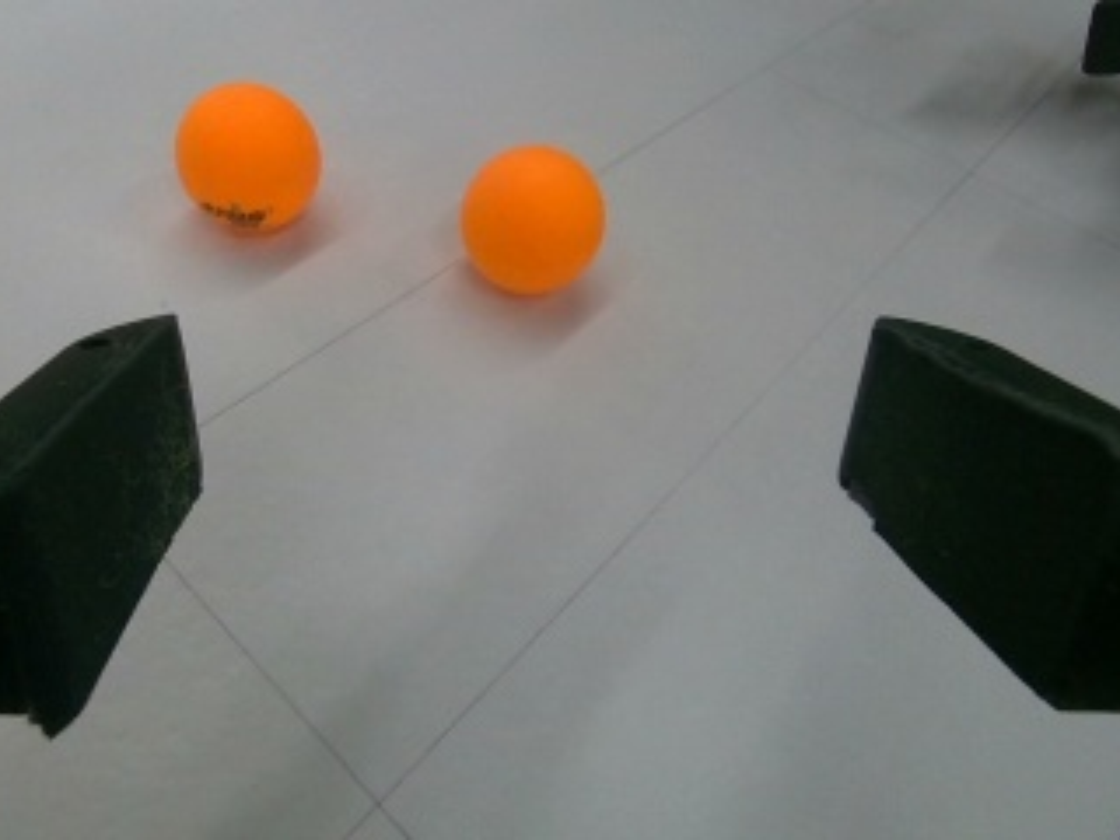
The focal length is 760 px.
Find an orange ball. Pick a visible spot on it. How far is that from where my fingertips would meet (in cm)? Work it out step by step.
Where the fingertips would meet: pixel (505, 387), depth ≈ 10.8 cm
Orange ball: pixel (246, 155), depth ≈ 20.1 cm
Ahead = object depth - fingertip depth = 20.1 - 10.8 = 9.3 cm
Right of the fingertips ≈ -6.5 cm
Down from the fingertips ≈ -6.6 cm
Total distance = √(ahead² + right² + down²) = √(9.3² + (-6.5)² + (-6.6)²) = 13.1 cm
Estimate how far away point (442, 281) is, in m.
0.224
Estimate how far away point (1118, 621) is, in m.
0.065
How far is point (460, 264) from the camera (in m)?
0.229
